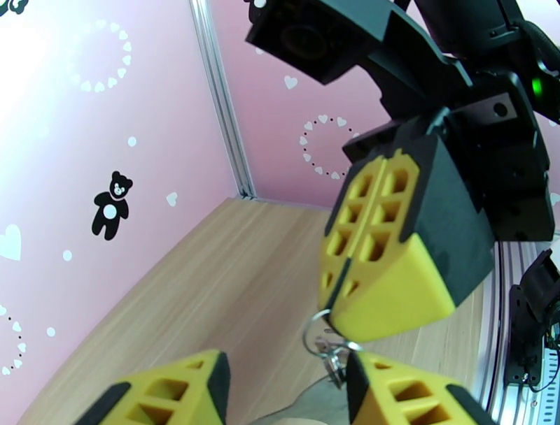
[request] What's the distance from my viewpoint to the surface at [155, 156]? A rough figure will do.
[reply] 25 in
[request] The surface at [148, 196]: how much farther than the surface at [455, 12]? A rough figure will do.
[reply] 21 in
[request] Between the surface at [447, 330] and the surface at [162, 256], which is further from where the shot was taken?
[reply] the surface at [162, 256]
[request] Where along the depth axis is the surface at [151, 95], counting from the camera? A rough figure will do.
[reply] 23 in
[request] Give me the depth of the surface at [314, 243]. A rough figure will do.
[reply] 24 in
[request] In the actual world, the surface at [162, 256] is how far from the surface at [314, 243]? A rough figure will do.
[reply] 15 in
